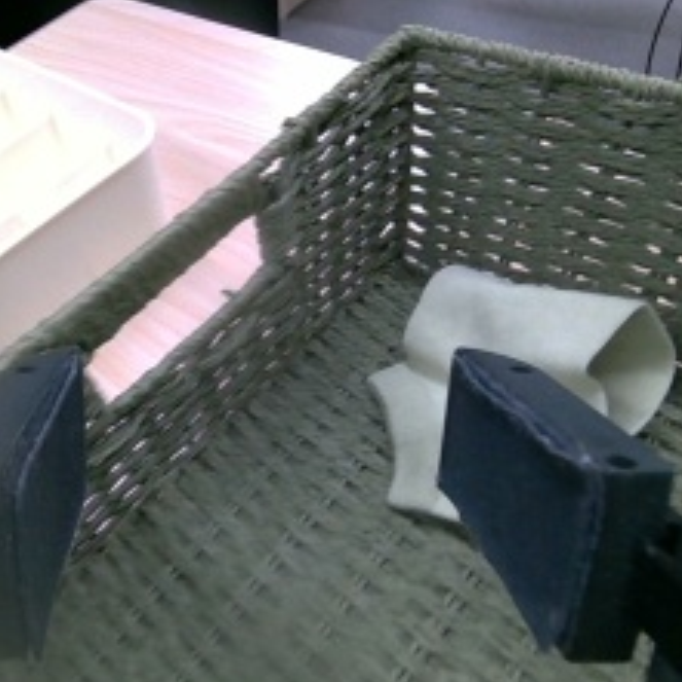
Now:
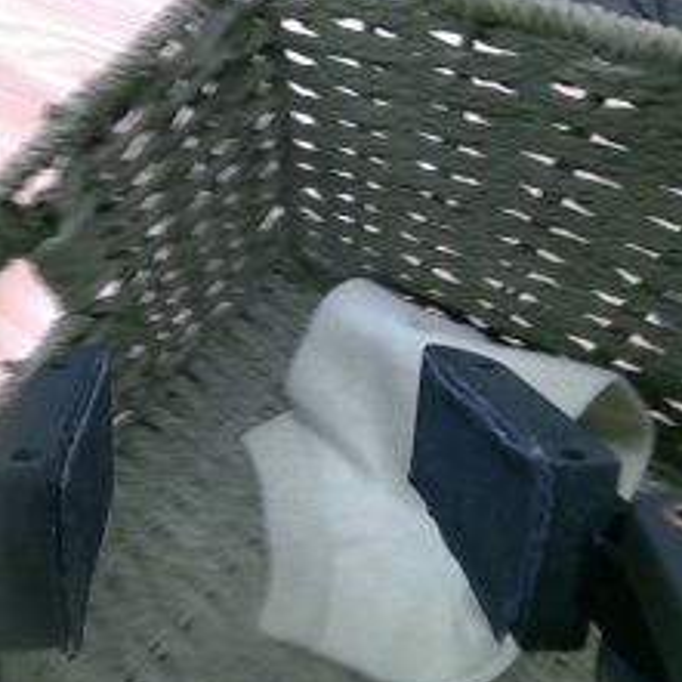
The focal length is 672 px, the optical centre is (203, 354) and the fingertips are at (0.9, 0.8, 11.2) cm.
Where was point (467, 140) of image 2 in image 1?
[540, 159]
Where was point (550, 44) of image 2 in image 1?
[597, 92]
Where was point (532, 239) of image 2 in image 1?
[585, 228]
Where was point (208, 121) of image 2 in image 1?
[363, 146]
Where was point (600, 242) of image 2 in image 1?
[632, 224]
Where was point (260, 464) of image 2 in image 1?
[385, 392]
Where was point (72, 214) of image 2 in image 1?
[288, 189]
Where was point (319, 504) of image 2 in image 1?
[431, 415]
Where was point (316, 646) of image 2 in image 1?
[435, 509]
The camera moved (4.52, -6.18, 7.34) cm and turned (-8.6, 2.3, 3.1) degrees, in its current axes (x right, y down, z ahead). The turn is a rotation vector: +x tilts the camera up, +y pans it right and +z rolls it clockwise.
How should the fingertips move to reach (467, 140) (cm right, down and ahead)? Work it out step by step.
In image 1: (540, 159)
Lens distortion: small
Without the rotation = (540, 159) rotated by (8.6, -2.3, -3.1) degrees = (511, 30)
Parallax in y = 30 - 140 = -110 px
Pixels from centre = 30 - 354 = -324 px
Depth = (focal length * move down - pixels from centre * move ahead) / parallax = (672 * (-6.18) - (-324) * 7.34) / (-110) = (-4152.96 - (-2378.16)) / (-110) = -1774.8 / (-110) = 16.1 cm
Right of the camera = (x - centre x) * depth / focal length = (467 - 203) * 16.1 / 672 = 6.3 cm
Down from the camera = (y - centre y) * depth / focal length = (140 - 354) * 16.1 / 672 = -5.1 cm
Offset = (right, down, depth) - fingertips = (6.3, -5.1, 16.1) - (0.9, 0.8, 11.2) = (5.4, -5.9, 4.9) cm
Between the fingers? no
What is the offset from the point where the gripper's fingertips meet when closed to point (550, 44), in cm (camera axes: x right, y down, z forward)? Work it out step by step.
In image 1: (597, 92)
Lens distortion: small
Without the rotation = (597, 92) rotated by (8.6, -2.3, -3.1) degrees = (572, -47)
Parallax in y = -47 - 44 = -91 px
Pixels from centre = -47 - 354 = -401 px
Depth = (focal length * move down - pixels from centre * move ahead) / parallax = (672 * (-6.18) - (-401) * 7.34) / (-91) = (-4152.96 - (-2943.34)) / (-91) = -1209.62 / (-91) = 13.3 cm
Right of the camera = (x - centre x) * depth / focal length = (550 - 203) * 13.3 / 672 = 6.9 cm
Down from the camera = (y - centre y) * depth / focal length = (44 - 354) * 13.3 / 672 = -6.1 cm
Offset = (right, down, depth) - fingertips = (6.9, -6.1, 13.3) - (0.9, 0.8, 11.2) = (6.0, -6.9, 2.1) cm
Between the fingers? no
